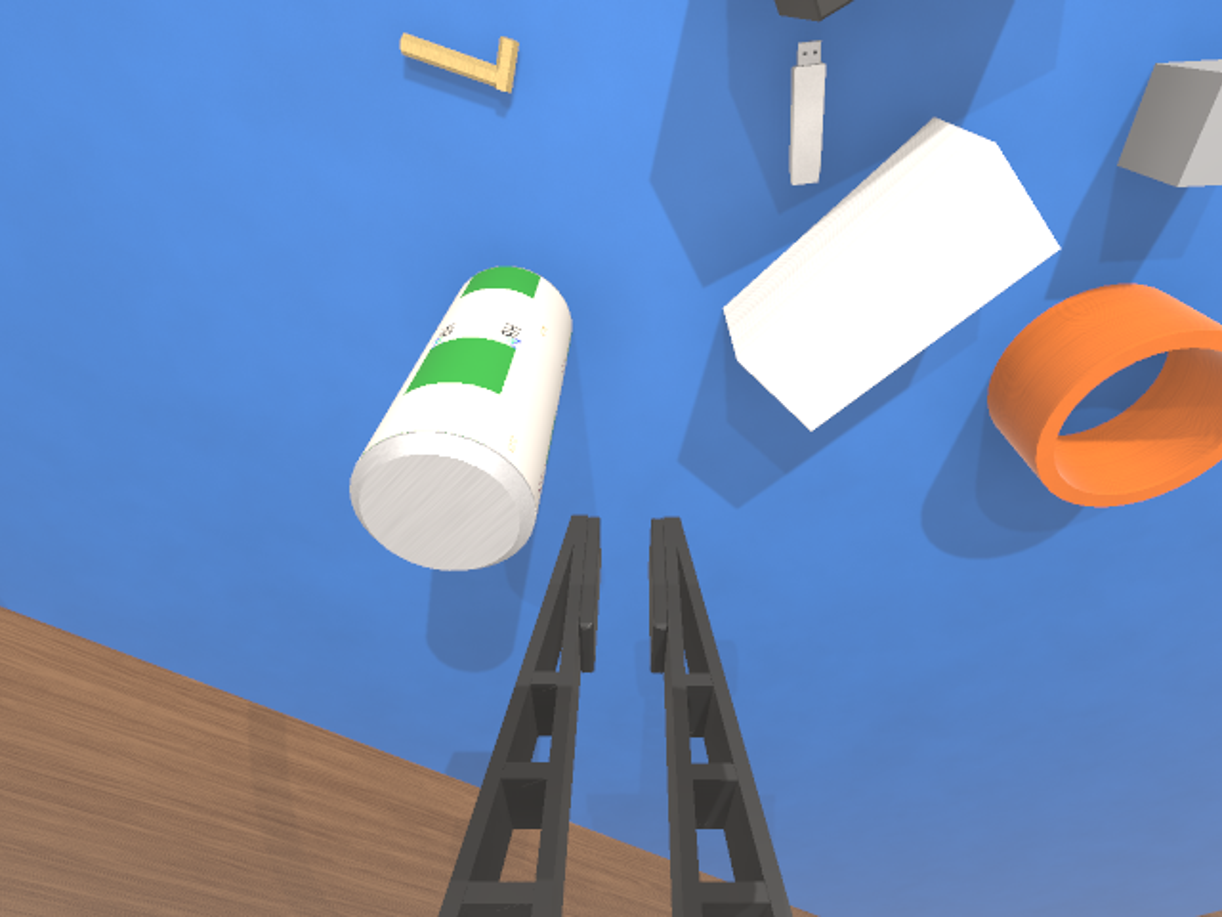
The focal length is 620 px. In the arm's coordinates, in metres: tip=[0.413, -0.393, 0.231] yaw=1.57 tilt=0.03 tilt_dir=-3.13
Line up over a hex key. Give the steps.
Hex key: pixel (464, 62)
Where the gripper would land: (632, 216)
Gap right in the picture ≈ -0.061 m
Gap up in the picture ≈ 0.053 m
Picture right, in the arm's axes = (cos(yaw), sin(yaw)) = (cos(1.57), sin(1.57)) = (0.001, 1.000)
Picture up, in the arm's axes = (-sin(yaw), cos(yaw)) = (-1.000, 0.001)
Move = gap right × picture right + gap up × picture up = -0.061 × (0.001, 1.000) + 0.053 × (-1.000, 0.001) = (-0.053, -0.061) m
Goal = tip + move = (0.413, -0.393) + (-0.053, -0.061) = (0.360, -0.454) m
Distance to move = √((-0.053)² + (-0.061)²) = 0.081 m
Lined up to begin with (within 0.02 m)? 0.081 ≥ 0.02, so no
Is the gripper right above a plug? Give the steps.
Plug: pixel (806, 113)
Where the gripper would land: (632, 216)
Gap right in the picture ≈ 0.064 m
Gap up in the picture ≈ 0.040 m
Picture right, in the arm's axes = (cos(yaw), sin(yaw)) = (cos(1.57), sin(1.57)) = (0.001, 1.000)
Picture up, in the arm's axes = (-sin(yaw), cos(yaw)) = (-1.000, 0.001)
Move = gap right × picture right + gap up × picture up = 0.064 × (0.001, 1.000) + 0.040 × (-1.000, 0.001) = (-0.040, 0.064) m
Goal = tip + move = (0.413, -0.393) + (-0.040, 0.064) = (0.373, -0.329) m
Distance to move = √((-0.040)² + 0.064²) = 0.075 m
Lined up (within 0.02 m)? 0.075 ≥ 0.02, so no
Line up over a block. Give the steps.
Block: pixel (888, 272)
Where the gripper would land: (632, 216)
Gap right in the picture ≈ 0.091 m
Gap up in the picture ≈ -0.002 m
Picture right, in the arm's axes = (cos(yaw), sin(yaw)) = (cos(1.57), sin(1.57)) = (0.001, 1.000)
Picture up, in the arm's axes = (-sin(yaw), cos(yaw)) = (-1.000, 0.001)
Move = gap right × picture right + gap up × picture up = 0.091 × (0.001, 1.000) + (-0.002) × (-1.000, 0.001) = (0.002, 0.091) m
Goal = tip + move = (0.413, -0.393) + (0.002, 0.091) = (0.415, -0.302) m
Distance to move = √(0.002² + 0.091²) = 0.091 m
Lined up to begin with (within 0.02 m)? 0.091 ≥ 0.02, so no
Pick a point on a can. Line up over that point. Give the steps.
Can: pixel (470, 428)
Where the gripper would land: (632, 216)
Gap right in the picture ≈ -0.044 m
Gap up in the picture ≈ -0.023 m
Picture right, in the arm's axes = (cos(yaw), sin(yaw)) = (cos(1.57), sin(1.57)) = (0.001, 1.000)
Picture up, in the arm's axes = (-sin(yaw), cos(yaw)) = (-1.000, 0.001)
Move = gap right × picture right + gap up × picture up = -0.044 × (0.001, 1.000) + (-0.023) × (-1.000, 0.001) = (0.023, -0.044) m
Goal = tip + move = (0.413, -0.393) + (0.023, -0.044) = (0.436, -0.437) m
Distance to move = √(0.023² + (-0.044)²) = 0.050 m
Lined up to begin with (within 0.02 m)? 0.050 ≥ 0.02, so no
